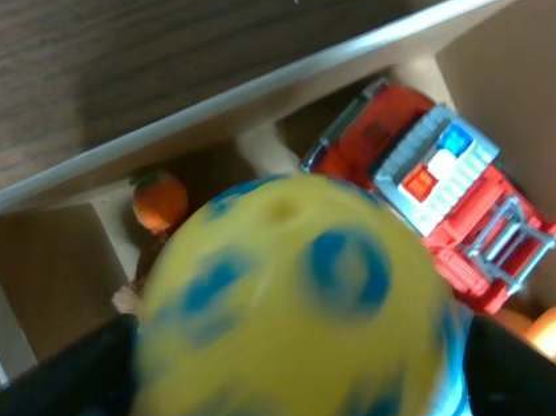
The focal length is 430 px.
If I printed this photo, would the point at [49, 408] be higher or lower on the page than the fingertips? lower
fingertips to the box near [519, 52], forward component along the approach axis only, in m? ~0.088 m
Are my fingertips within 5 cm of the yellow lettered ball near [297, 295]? yep
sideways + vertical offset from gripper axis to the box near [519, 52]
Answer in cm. right by 8.0 cm, up by 4.8 cm
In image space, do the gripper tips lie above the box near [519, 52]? nope
